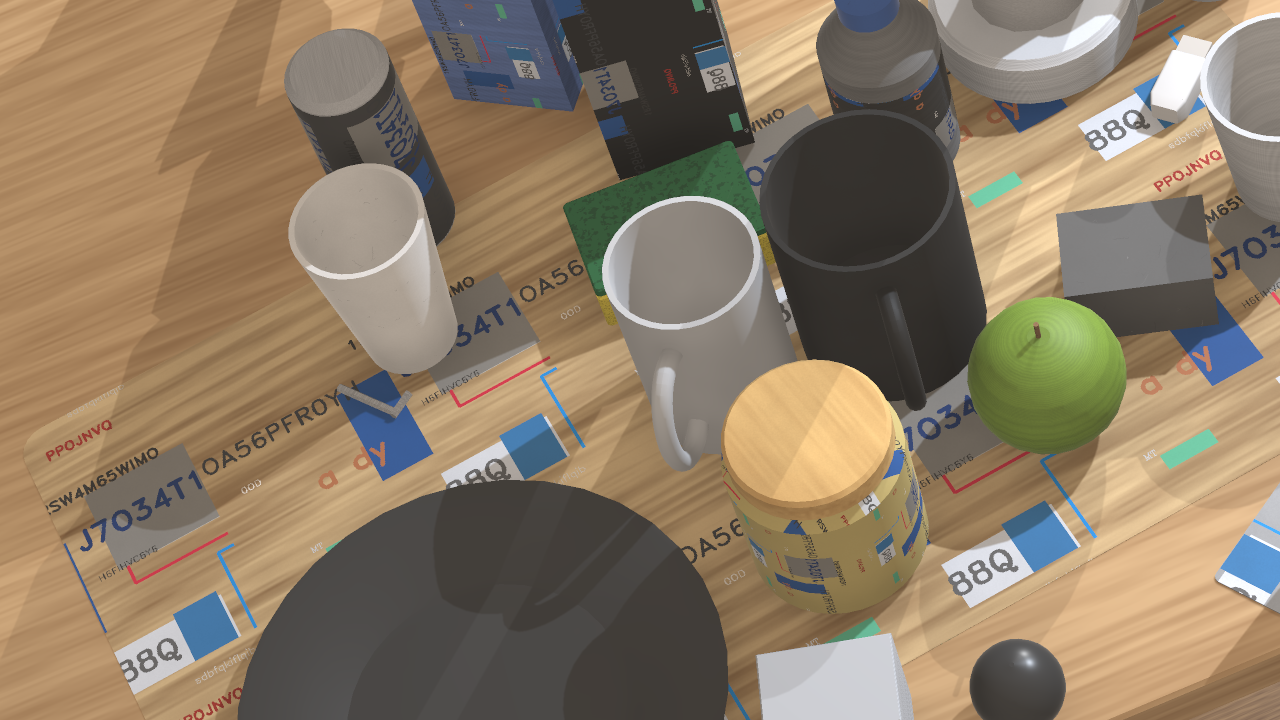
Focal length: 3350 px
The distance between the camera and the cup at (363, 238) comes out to 167 centimetres.
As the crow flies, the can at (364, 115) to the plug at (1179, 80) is 40 centimetres.
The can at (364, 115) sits 162 centimetres from the camera.
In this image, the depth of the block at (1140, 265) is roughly 158 centimetres.
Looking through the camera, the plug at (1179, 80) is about 166 centimetres away.
